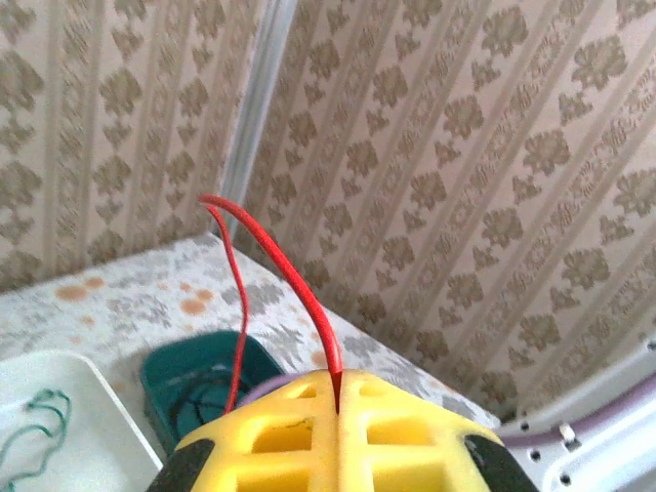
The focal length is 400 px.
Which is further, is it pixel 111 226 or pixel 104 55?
pixel 111 226

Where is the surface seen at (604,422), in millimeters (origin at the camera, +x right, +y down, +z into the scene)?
(160, 103, 232)

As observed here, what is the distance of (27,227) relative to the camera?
1.848 feet

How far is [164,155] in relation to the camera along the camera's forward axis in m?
0.713

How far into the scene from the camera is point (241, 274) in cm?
81.3

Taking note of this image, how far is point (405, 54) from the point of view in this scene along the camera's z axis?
675 millimetres

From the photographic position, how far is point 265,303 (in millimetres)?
756

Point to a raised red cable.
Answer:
(289, 271)

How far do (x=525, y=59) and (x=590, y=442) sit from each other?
1.837ft

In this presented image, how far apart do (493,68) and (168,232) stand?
2.203ft

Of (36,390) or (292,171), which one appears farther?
(292,171)

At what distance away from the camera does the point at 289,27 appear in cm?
75.8

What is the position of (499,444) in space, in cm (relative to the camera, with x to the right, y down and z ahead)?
(2.6, 3.1, 6.2)

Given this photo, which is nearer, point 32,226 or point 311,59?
point 32,226

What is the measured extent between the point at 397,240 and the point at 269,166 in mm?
321

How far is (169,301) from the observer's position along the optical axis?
66.9 centimetres

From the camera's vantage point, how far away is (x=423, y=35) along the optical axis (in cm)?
65.4

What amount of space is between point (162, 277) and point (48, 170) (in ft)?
0.818
